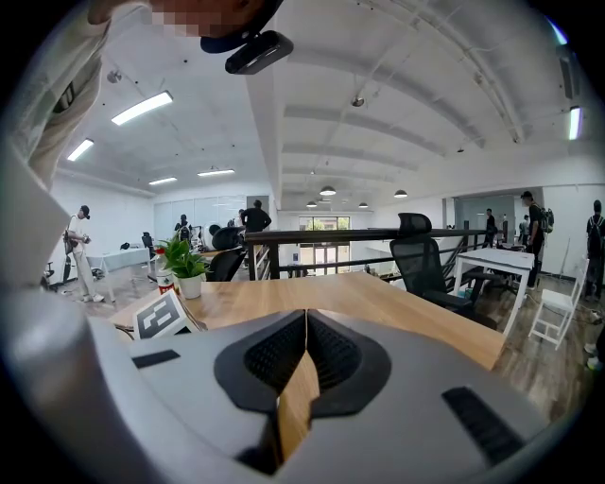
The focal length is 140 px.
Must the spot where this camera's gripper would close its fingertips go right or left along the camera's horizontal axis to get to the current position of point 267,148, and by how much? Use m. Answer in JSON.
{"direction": "left", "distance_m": 0.536}

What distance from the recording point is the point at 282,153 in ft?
13.82

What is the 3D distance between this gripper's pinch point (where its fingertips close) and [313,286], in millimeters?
592

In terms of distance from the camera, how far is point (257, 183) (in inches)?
197.71

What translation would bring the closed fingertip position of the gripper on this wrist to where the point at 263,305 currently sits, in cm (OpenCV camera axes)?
(-15.4, 18.9, 39.1)

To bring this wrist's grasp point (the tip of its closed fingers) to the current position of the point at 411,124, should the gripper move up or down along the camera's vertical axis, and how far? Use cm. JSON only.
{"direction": "up", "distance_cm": 306.3}

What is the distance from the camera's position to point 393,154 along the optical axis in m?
4.18

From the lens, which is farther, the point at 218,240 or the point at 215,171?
the point at 215,171

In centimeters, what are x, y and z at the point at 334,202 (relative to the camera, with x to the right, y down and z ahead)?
(132.8, -184.3, 668.3)

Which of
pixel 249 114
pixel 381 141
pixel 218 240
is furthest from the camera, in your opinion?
pixel 381 141

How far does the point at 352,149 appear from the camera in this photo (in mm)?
4229

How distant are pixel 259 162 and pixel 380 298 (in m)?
5.76

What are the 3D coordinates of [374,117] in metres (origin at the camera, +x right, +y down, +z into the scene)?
(1.654, -2.994, 2.640)

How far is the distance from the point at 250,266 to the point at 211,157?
17.611 ft

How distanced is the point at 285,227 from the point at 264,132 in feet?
17.91

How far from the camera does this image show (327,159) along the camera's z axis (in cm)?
458.3

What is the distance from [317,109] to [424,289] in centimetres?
373.8

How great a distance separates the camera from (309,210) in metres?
6.72

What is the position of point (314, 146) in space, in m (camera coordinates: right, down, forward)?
(0.248, -3.019, 4.061)

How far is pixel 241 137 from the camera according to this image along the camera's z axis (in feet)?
10.97

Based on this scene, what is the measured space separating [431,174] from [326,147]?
13.637 ft

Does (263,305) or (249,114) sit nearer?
(263,305)

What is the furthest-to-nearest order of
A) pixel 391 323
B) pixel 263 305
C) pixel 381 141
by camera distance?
pixel 381 141
pixel 263 305
pixel 391 323

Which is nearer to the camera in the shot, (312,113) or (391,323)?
(391,323)

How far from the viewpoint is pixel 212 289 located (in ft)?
2.00

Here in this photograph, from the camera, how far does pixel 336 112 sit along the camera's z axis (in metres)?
2.61

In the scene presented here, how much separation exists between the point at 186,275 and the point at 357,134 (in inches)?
184.12
